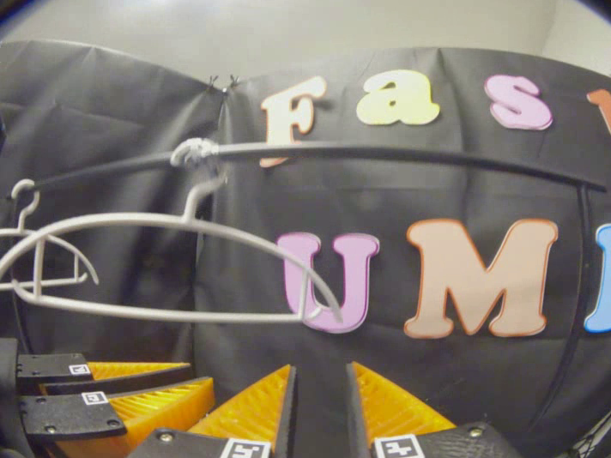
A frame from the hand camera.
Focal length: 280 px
[request] Which lies at a shorter distance from the camera: the spot at pixel column 214, row 213 or the spot at pixel column 237, row 329?
[reply] the spot at pixel column 237, row 329
[request] Which lies at a shorter distance from the camera: the spot at pixel column 499, row 262 or the spot at pixel column 259, row 267?
[reply] the spot at pixel column 499, row 262
[request] Which lies at a shorter distance from the camera: the spot at pixel column 298, row 208 or the spot at pixel column 453, row 269?
[reply] the spot at pixel column 453, row 269
[request] Roughly how far is the spot at pixel column 237, row 329 from the spot at pixel column 453, row 269 in the actual scene, in millimetres? A rough figure will do. Say it as you would aloud.
[reply] six hundred sixty-eight millimetres
[request] distance camera the spot at pixel column 494, row 94
Report lengths in millimetres. A rough figure will do. Say it as you would aloud.
[reply] five hundred forty-three millimetres
[request] Kindly provide the distance between the spot at pixel column 499, row 262 and the spot at pixel column 298, row 208. Report lengths in millimetres. A rough figure will do. Say it as you would aloud.
[reply] five hundred fifty-three millimetres
